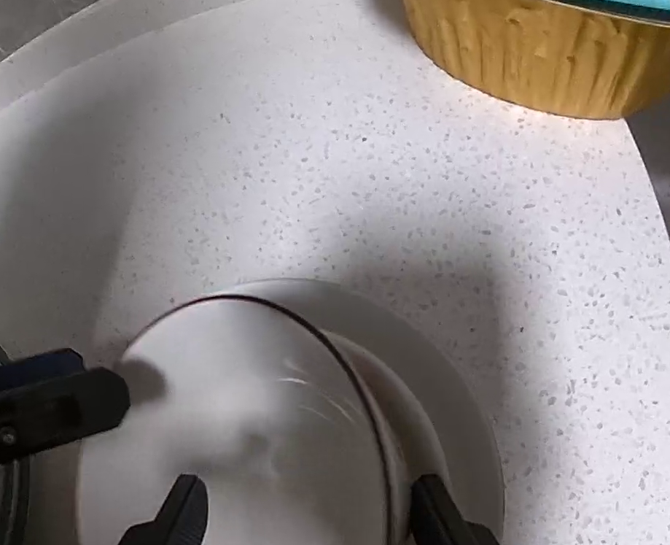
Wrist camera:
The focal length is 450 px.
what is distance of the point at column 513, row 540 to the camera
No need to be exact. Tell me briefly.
About 15 cm.

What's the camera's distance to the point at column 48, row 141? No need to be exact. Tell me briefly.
It's about 36 cm away.

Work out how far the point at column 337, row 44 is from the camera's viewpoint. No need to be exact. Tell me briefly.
Its depth is about 31 cm.

